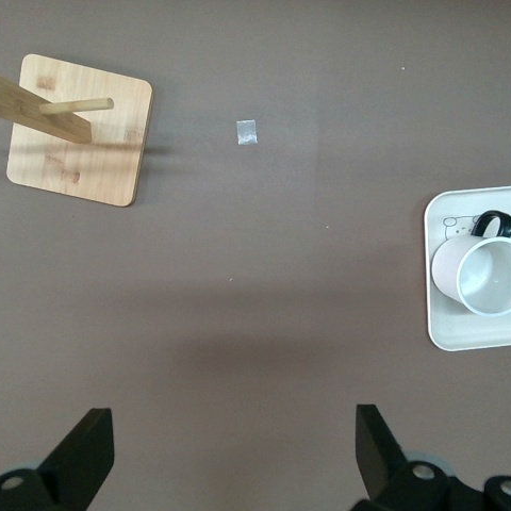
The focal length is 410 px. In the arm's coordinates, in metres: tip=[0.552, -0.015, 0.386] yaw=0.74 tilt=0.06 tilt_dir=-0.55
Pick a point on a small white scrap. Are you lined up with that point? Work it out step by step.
Small white scrap: pixel (246, 130)
Going straight down, the gripper lands at: (250, 263)
Error right in the image ≈ -0.001 m
Error up in the image ≈ 0.173 m
Image right, in the arm's axes = (cos(yaw), sin(yaw)) = (cos(0.74), sin(0.74)) = (0.738, 0.674)
Image up, in the arm's axes = (-sin(yaw), cos(yaw)) = (-0.674, 0.738)
Move = error right * image right + error up * image up = -0.001 * (0.738, 0.674) + 0.173 * (-0.674, 0.738) = (-0.117, 0.127) m
New position = tip + move = (0.552, -0.015) + (-0.117, 0.127) = (0.435, 0.112) m
Distance to move = sqrt((-0.117)^2 + 0.127^2) = 0.173 m
Lined up (within 0.02 m)? 0.173 >= 0.02, so no
